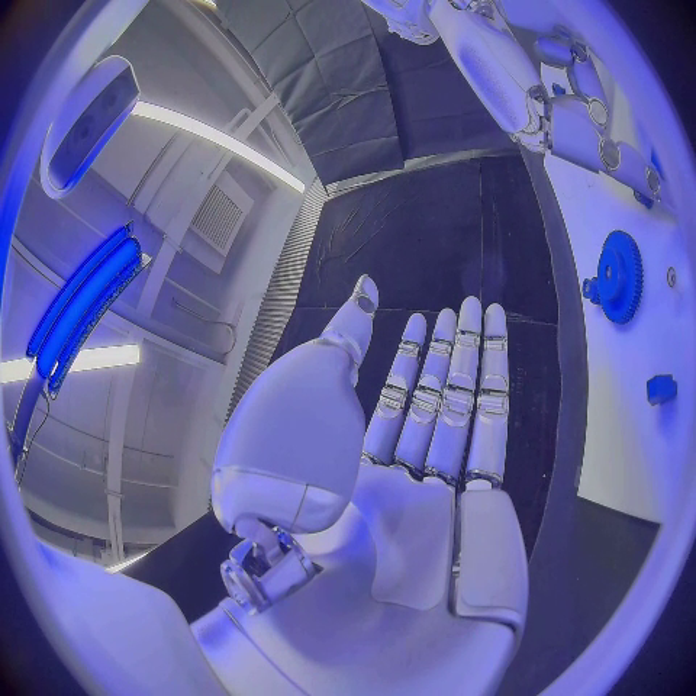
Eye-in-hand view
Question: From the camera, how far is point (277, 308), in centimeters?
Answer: 135.5 centimeters

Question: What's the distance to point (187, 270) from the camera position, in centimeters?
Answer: 142.9 centimeters

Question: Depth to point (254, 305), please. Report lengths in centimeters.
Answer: 160.2 centimeters

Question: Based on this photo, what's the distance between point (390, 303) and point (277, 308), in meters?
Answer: 0.891 meters

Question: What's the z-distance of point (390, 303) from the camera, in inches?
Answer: 32.2 inches

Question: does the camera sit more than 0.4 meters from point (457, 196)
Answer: yes

